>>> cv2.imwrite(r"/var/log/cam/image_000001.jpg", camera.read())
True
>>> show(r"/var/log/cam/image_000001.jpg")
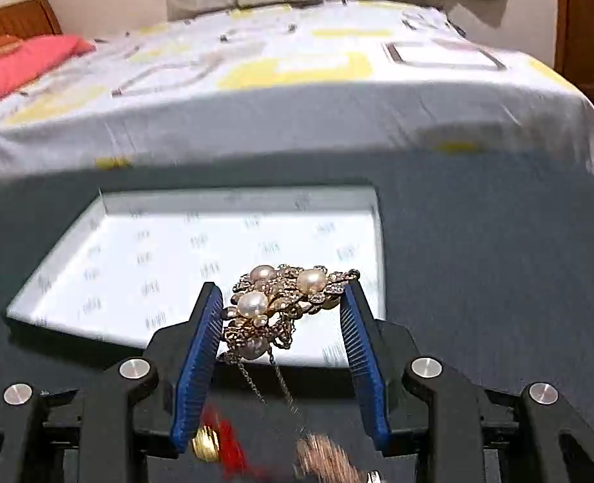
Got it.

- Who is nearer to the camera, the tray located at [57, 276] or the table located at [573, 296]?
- The table.
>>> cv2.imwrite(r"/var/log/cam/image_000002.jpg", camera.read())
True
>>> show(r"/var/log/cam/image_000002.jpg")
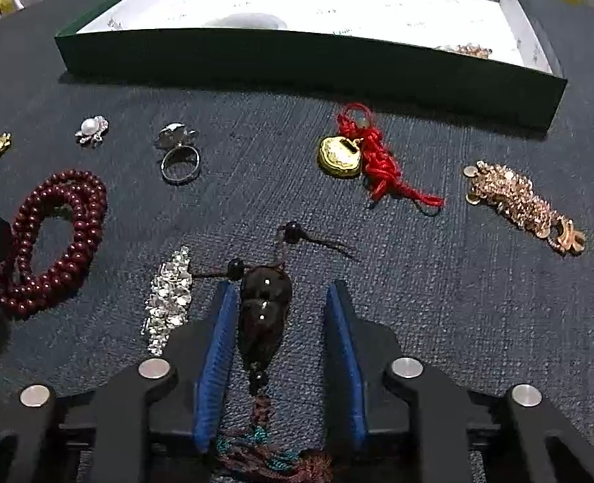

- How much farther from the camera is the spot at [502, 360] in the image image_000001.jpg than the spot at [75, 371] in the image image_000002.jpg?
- 131 mm.
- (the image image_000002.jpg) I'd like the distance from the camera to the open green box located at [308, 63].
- Around 191 mm.
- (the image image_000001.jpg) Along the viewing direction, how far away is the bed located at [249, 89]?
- Around 566 mm.
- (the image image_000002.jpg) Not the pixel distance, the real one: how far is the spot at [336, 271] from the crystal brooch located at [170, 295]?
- Around 59 mm.
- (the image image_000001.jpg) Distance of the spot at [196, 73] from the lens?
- Around 737 mm.
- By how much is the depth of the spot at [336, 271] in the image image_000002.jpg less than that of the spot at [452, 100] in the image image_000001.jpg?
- 381 mm.
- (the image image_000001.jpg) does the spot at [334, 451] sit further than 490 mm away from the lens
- No.
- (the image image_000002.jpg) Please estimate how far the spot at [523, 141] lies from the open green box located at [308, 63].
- Around 120 mm.
